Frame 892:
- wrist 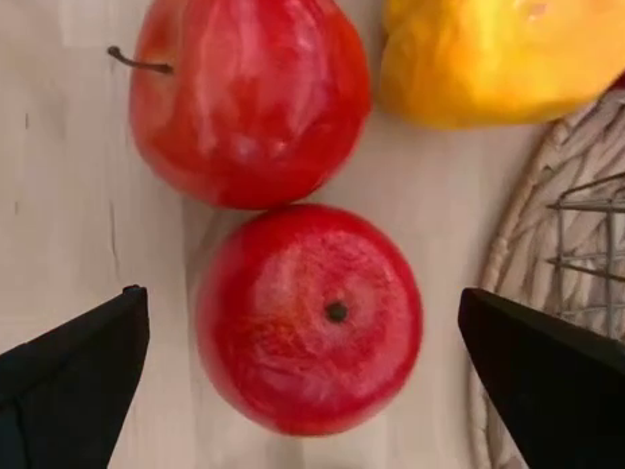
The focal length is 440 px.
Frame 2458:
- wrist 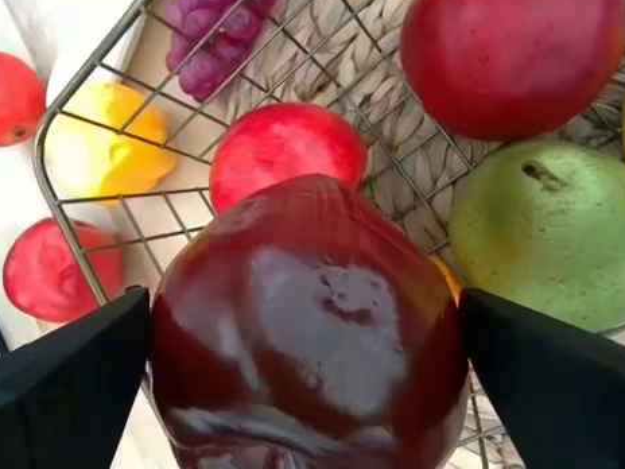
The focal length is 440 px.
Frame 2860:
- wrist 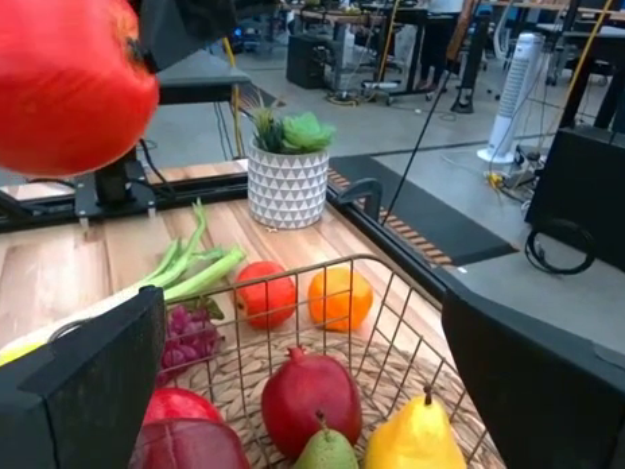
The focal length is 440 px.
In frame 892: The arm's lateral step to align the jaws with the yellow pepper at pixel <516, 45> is 62 millimetres to the right.
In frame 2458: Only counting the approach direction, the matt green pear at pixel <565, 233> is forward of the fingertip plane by 32 millimetres.
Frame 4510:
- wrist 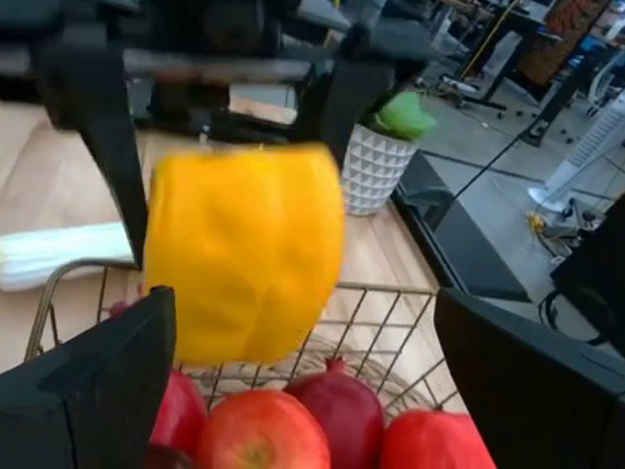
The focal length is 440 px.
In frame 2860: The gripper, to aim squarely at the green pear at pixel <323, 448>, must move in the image down.
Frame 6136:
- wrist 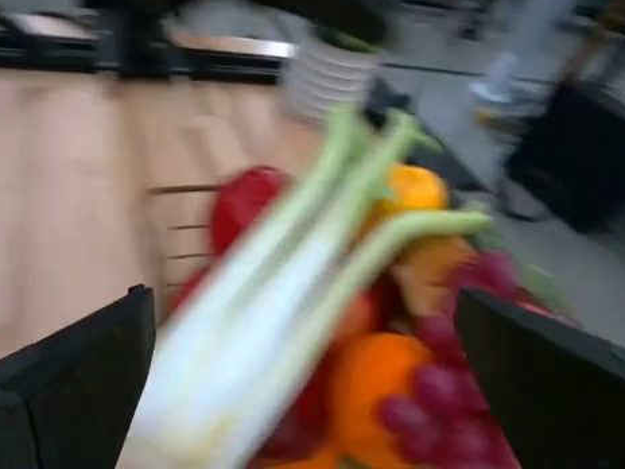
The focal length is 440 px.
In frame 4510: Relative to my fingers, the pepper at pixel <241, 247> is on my left.
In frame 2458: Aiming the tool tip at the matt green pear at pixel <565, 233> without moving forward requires 82 millimetres to the right and 6 millimetres up.
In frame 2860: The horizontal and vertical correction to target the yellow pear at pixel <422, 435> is 91 millimetres to the right and 177 millimetres down.
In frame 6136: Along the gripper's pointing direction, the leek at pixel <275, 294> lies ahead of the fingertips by 77 millimetres.
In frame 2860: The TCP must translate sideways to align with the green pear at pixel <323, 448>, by 22 millimetres to the right.
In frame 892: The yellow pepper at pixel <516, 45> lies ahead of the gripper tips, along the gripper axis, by 43 millimetres.
